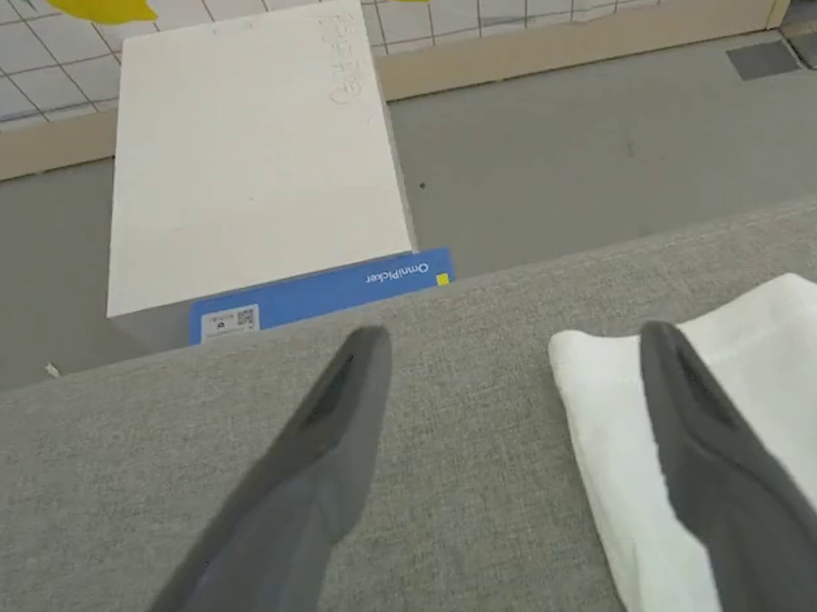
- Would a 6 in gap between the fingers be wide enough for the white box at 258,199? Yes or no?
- No.
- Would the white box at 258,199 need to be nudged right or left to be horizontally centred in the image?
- Right.
